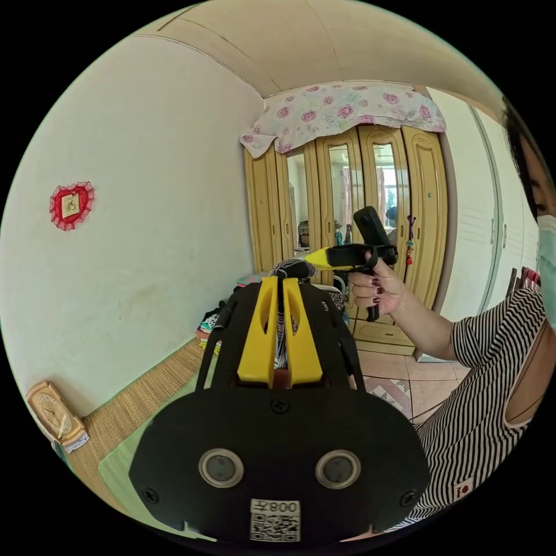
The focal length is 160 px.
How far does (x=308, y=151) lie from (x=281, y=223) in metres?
1.04

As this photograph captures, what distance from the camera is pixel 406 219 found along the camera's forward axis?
139.2cm

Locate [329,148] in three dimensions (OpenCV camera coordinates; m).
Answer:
(0.590, -1.633, 1.542)

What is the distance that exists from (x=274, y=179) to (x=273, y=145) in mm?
506

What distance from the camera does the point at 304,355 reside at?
0.227 ft

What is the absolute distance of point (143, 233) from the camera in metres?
0.96

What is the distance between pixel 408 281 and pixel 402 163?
1.35 meters

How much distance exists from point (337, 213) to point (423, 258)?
3.775 feet

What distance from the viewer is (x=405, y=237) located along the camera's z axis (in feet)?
4.76

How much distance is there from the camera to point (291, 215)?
6.902 ft

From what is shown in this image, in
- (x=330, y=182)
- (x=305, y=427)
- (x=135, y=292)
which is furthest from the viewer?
(x=330, y=182)

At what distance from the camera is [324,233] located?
1.93 m

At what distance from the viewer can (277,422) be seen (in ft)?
0.14

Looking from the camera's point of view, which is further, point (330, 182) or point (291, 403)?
point (330, 182)

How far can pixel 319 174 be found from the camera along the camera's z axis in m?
1.70

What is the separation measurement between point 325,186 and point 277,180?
0.66m

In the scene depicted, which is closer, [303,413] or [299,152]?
[303,413]

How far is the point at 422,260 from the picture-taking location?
1.41 metres

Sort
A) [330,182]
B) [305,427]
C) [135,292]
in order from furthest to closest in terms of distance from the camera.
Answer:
[330,182], [135,292], [305,427]

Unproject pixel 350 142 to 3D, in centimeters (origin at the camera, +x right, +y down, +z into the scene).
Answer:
(79.1, -160.8, 136.4)

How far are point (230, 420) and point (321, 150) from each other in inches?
90.62

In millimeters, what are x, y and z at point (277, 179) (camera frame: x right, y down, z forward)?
(-62, -1395, 1957)
